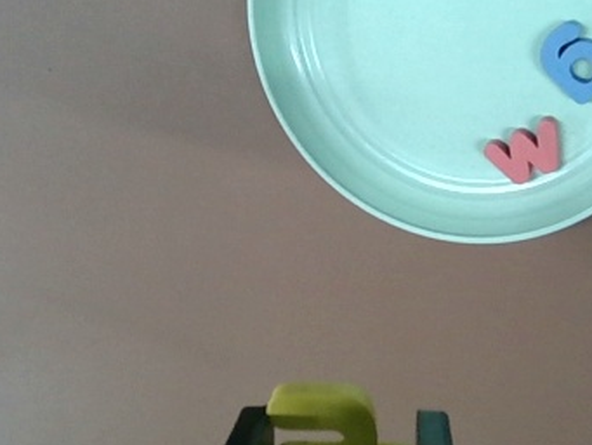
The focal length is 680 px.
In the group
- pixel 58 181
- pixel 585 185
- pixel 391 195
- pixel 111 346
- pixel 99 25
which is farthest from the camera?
pixel 111 346

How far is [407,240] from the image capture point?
36.5cm

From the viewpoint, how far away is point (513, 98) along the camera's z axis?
11.83 inches

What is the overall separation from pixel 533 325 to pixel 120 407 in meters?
0.341

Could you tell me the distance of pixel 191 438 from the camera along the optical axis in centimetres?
53.0

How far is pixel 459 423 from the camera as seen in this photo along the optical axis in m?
0.407

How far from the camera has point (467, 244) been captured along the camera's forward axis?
34.9 centimetres

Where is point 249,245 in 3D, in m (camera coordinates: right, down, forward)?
(-0.027, 0.014, 0.417)

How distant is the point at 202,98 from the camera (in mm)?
384

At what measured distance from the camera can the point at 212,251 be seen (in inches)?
17.03

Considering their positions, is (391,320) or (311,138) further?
(391,320)

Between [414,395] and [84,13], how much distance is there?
296 mm

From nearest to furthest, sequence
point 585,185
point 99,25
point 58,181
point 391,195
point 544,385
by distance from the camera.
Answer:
point 585,185 < point 391,195 < point 544,385 < point 99,25 < point 58,181

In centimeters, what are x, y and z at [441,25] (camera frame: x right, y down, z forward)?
(6.7, -9.1, 30.2)

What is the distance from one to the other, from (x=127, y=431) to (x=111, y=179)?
229mm

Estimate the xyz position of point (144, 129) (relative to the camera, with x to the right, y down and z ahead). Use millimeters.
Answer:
(-88, -55, 412)

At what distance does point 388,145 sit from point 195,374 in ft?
0.800

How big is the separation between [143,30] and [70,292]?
21.8cm

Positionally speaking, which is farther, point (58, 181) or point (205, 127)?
point (58, 181)

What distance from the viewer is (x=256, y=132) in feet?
1.241

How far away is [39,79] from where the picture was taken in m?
0.432

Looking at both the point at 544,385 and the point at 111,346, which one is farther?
the point at 111,346

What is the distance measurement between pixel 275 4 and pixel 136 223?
190 mm
